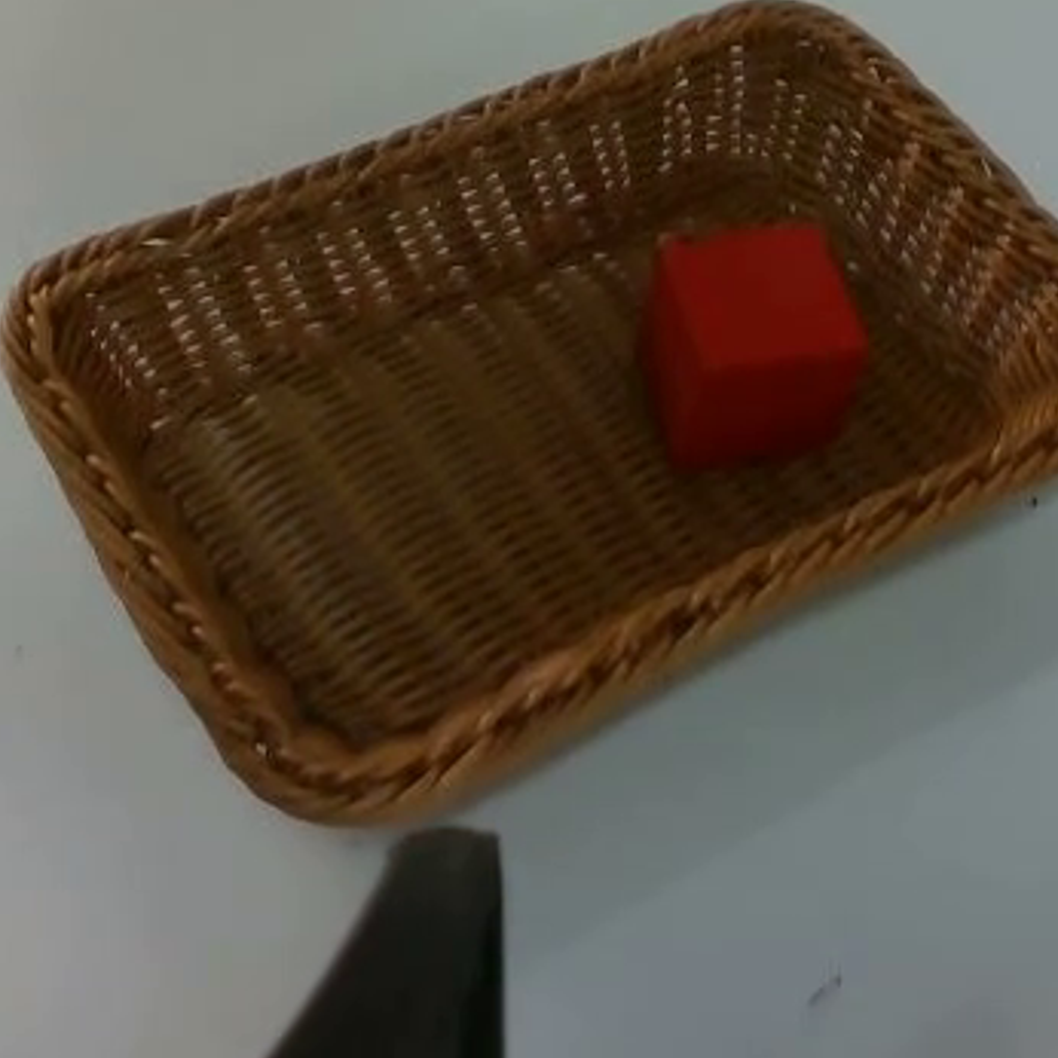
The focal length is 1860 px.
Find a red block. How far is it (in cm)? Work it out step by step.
Pixel: (753, 337)
Endpoints: (737, 230), (770, 460)
Apparent size = √((770 − 737)² + (460 − 230)²) = 232 px
True size ≈ 6.9 cm
Depth = focal length × true size ÷ apparent size = 1860 × 6.9 ÷ 232 = 55.3 cm
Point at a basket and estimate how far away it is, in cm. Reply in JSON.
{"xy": [331, 399], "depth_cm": 55.9}
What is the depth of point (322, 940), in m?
0.474
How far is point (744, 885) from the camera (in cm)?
49.4
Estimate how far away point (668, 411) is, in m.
0.548
